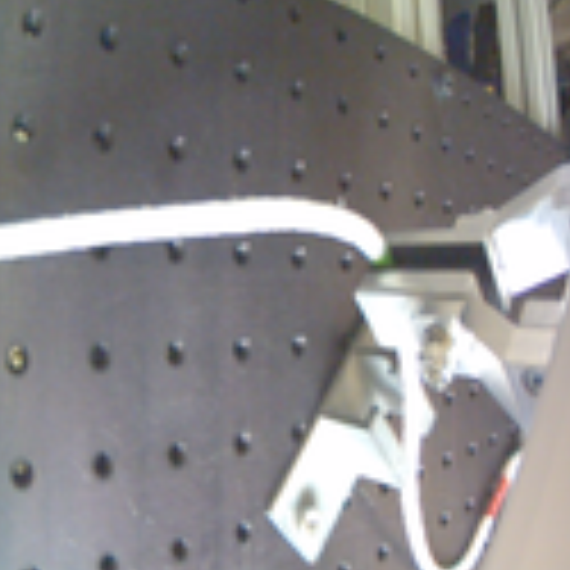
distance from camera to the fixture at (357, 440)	16.6 cm.
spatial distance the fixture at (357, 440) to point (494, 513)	14.3 cm.
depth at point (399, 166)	21.0 cm.
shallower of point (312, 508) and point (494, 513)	Point (312, 508).
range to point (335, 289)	18.4 cm.
